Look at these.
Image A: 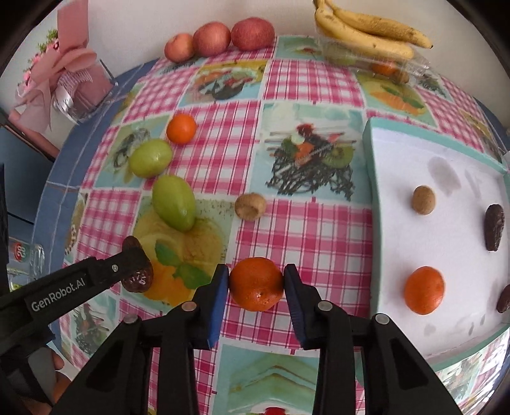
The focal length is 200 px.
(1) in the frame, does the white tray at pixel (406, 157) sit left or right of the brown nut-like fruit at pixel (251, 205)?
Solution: right
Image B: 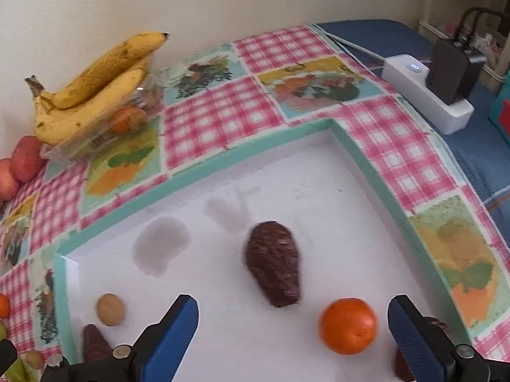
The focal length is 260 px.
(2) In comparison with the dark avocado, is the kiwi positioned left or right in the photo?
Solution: left
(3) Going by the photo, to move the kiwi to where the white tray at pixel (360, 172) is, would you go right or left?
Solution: right
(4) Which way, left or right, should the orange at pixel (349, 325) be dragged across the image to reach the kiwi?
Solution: left
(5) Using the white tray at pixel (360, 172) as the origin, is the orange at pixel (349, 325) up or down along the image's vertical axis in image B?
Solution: down
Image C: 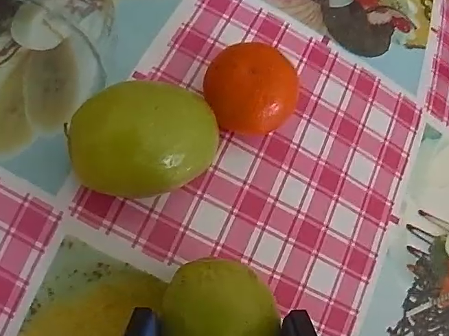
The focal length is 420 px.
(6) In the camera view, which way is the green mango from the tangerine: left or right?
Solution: left
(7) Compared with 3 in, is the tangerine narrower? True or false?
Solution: true
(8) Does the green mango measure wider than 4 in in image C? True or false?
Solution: false
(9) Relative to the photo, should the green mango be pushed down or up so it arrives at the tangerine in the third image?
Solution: up
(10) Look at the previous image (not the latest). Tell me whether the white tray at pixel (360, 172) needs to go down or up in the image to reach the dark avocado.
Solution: down
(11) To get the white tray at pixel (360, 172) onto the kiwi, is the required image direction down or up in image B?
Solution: down
